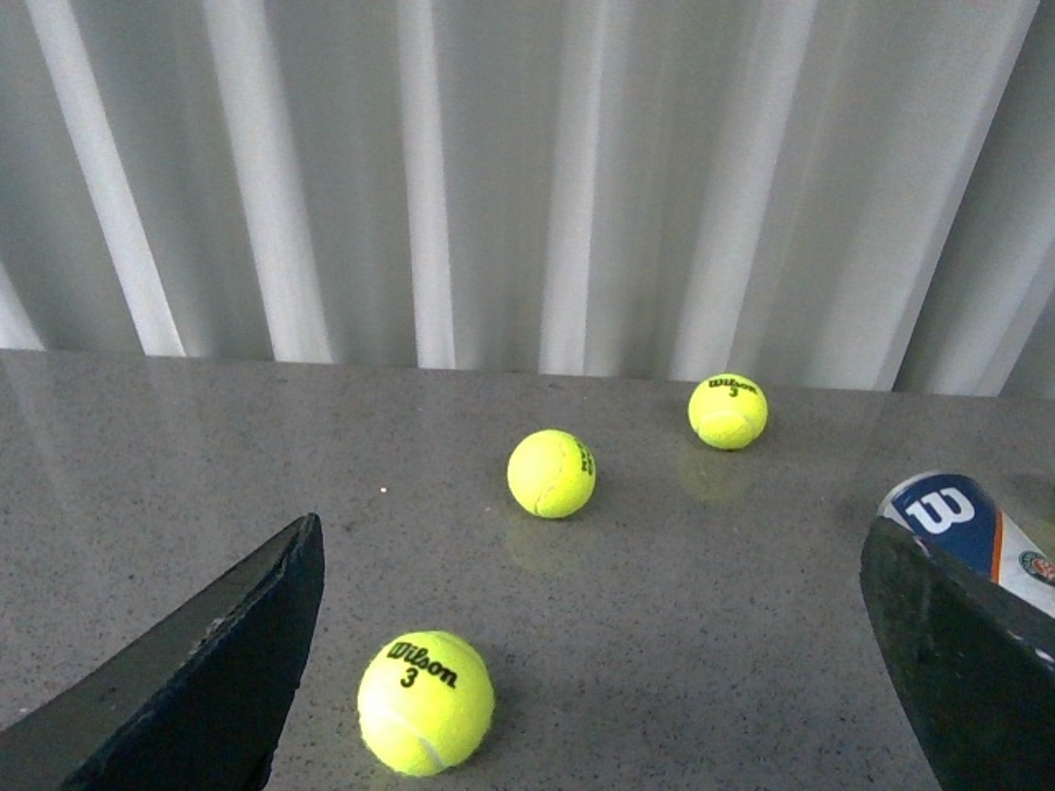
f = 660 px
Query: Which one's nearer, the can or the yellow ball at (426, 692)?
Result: the yellow ball
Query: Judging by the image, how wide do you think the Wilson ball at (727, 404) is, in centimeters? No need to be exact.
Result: 7 cm
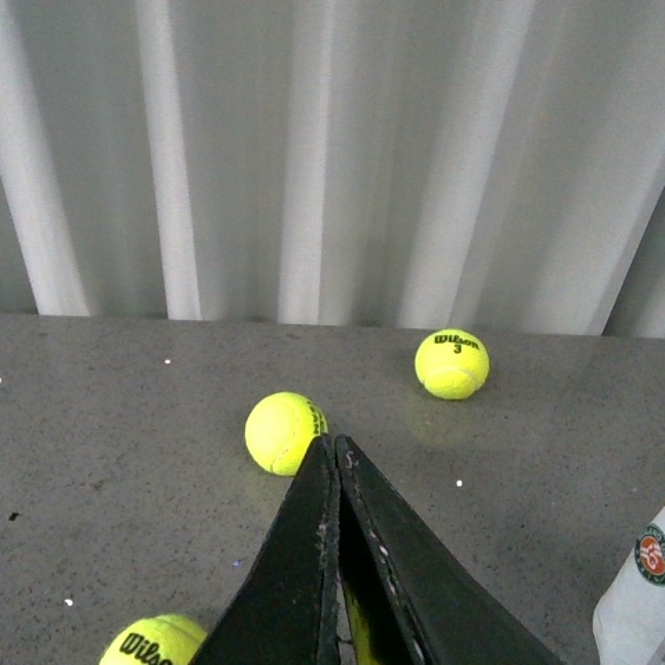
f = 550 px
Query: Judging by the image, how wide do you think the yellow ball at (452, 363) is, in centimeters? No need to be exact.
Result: 7 cm
